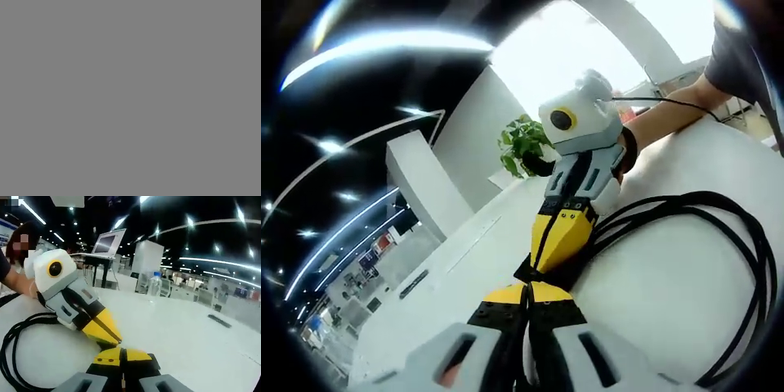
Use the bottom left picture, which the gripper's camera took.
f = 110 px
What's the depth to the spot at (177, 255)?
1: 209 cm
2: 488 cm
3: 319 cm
2
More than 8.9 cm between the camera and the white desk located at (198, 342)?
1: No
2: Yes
2
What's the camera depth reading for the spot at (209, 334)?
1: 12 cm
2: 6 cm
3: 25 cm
3
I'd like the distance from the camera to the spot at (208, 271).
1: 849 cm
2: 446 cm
2
